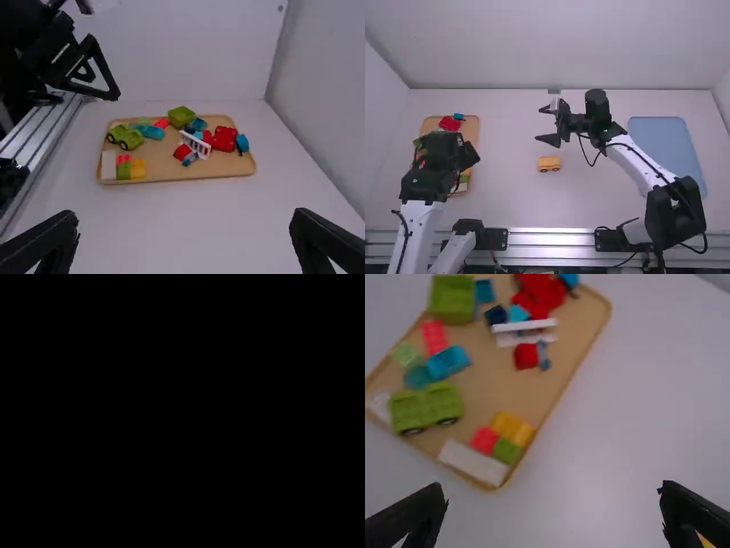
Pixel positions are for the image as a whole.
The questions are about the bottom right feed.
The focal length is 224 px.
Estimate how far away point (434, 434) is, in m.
0.332
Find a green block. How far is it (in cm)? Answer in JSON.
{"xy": [506, 451], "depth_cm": 31.3}
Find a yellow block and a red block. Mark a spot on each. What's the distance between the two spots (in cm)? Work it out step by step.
Yellow block: at (514, 428), depth ~ 32.6 cm
Red block: at (484, 440), depth ~ 31.4 cm
Difference across the image ~ 4.2 cm
Depth difference = 32.6 - 31.4 = 1.2 cm
Total distance = sqrt(difference across the image**2 + depth difference**2) = sqrt(4.2**2 + 1.2**2) = 4.4 cm
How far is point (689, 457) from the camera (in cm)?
35.8
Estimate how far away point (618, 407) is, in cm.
36.7
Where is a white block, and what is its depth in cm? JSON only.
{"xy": [473, 462], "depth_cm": 31.6}
